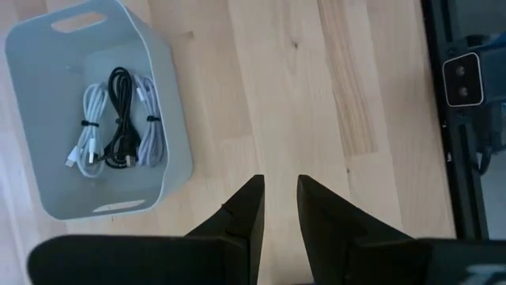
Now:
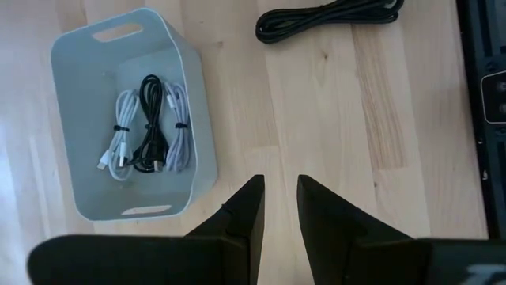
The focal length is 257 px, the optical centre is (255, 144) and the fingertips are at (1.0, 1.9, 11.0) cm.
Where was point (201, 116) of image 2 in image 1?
[172, 108]
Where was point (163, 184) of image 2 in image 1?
[136, 178]
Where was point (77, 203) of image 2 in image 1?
[44, 202]
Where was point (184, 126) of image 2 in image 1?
[156, 119]
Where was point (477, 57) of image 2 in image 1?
[439, 43]
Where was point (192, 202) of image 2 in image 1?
[165, 195]
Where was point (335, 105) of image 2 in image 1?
[307, 94]
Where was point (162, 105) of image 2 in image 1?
[132, 98]
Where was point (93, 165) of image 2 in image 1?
[61, 163]
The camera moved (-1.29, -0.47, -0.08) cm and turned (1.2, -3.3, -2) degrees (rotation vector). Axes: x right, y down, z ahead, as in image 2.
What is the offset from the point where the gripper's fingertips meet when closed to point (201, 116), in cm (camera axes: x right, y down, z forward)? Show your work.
Same point in image 1: (172, 108)
Lens distortion: small
With the camera's turn undone = (172, 108) rotated by (-1.2, 3.3, 2) degrees = (189, 111)
Disparity in x = 189 - 201 = -12 px
Pixels from centre = 189 - 255 = -66 px
Depth = (focal length * move right - pixels from centre * move ahead) / disparity = (257 * (-1.29) - (-66) * (-0.08)) / (-12) = (-331.53 - 5.28) / (-12) = -336.81 / (-12) = 28.1 cm
Right of the camera = (x - centre x) * depth / focal length = (201 - 255) * 28.1 / 257 = -5.9 cm
Down from the camera = (y - centre y) * depth / focal length = (116 - 144) * 28.1 / 257 = -3.1 cm
Offset = (right, down, depth) - fingertips = (-5.9, -3.1, 28.1) - (1.0, 1.9, 11.0) = (-6.9, -5.0, 17.1) cm
Between the fingers? no
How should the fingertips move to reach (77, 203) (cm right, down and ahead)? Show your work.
Same point in image 1: (44, 202)
Lens distortion: small, but the point shifts too little to triangulate reliably
Depth: about 26.7 cm
Right of the camera: about -18.7 cm
Down from the camera: about 6.2 cm
Offset = (right, down, depth) - fingertips = (-18.7, 6.2, 26.7) - (1.0, 1.9, 11.0) = (-19.7, 4.3, 15.7) cm
Between the fingers? no
